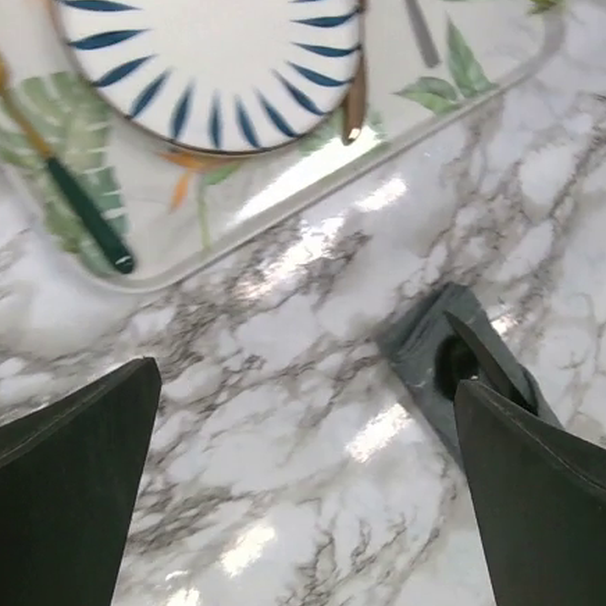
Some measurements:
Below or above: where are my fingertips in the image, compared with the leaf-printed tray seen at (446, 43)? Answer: Below.
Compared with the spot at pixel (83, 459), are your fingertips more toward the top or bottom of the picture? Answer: Top.
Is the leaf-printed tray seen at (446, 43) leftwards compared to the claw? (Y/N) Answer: N.
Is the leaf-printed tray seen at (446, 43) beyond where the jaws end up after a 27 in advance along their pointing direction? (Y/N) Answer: N.
